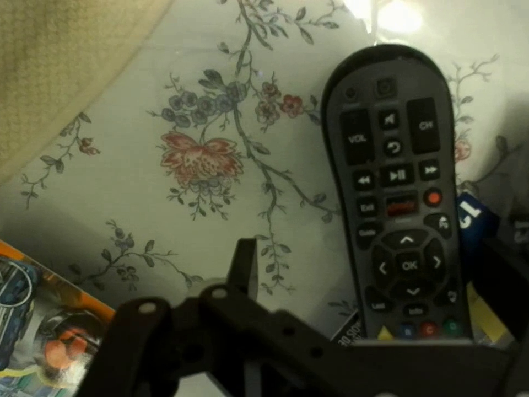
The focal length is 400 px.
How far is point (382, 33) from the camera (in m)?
0.17
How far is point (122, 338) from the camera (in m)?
0.10
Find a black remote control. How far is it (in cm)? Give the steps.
Position in the image: (385, 108)
Opposite edges: (341, 198), (455, 188)
Size in pixels = sqrt((455 - 341)**2 + (198 - 188)**2) = 114 px
True size ~ 4.3 cm
Depth = focal length * true size / size in pixels = 400 * 4.3 / 114 = 15.1 cm
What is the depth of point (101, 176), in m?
0.20
